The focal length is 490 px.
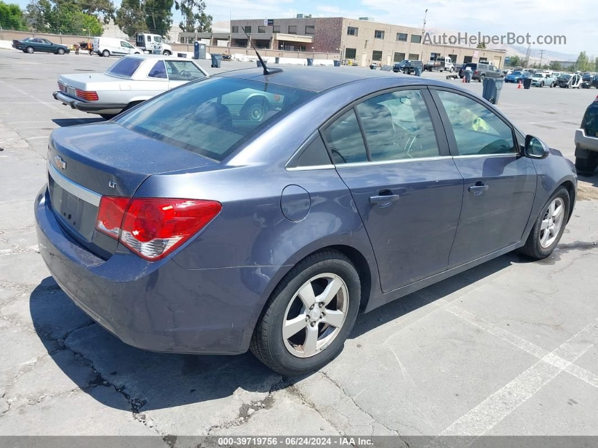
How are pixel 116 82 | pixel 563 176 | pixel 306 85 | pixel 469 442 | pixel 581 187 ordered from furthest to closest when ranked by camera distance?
pixel 116 82 > pixel 581 187 > pixel 563 176 > pixel 306 85 > pixel 469 442

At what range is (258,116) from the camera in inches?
113

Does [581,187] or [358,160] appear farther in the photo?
[581,187]

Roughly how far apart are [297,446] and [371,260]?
3.74 ft

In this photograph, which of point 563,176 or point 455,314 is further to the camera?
point 563,176

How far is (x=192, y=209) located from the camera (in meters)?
2.24

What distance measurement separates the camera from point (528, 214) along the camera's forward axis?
4.30m

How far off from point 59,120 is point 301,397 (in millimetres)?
10341

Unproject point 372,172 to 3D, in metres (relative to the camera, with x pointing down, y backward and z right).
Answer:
(-0.31, -2.94, 0.44)

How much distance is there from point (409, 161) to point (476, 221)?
86 cm

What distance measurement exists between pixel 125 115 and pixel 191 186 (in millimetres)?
1591

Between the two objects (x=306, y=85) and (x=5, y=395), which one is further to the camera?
(x=306, y=85)

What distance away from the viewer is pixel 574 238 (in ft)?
18.8

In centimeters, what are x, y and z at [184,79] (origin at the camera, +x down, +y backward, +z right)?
(-332, -1120, -262)

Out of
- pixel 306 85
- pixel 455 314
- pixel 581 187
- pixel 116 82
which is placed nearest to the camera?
pixel 306 85

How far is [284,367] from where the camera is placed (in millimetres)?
2738

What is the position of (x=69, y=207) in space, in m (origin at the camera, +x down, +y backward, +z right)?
(-0.09, -2.74, -1.29)

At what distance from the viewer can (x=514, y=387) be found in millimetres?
2967

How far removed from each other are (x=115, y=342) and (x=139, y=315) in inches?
39.2

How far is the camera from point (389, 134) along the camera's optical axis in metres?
3.18

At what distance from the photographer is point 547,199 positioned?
14.8 feet

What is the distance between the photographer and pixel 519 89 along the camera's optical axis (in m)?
41.3

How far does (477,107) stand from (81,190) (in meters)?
2.99
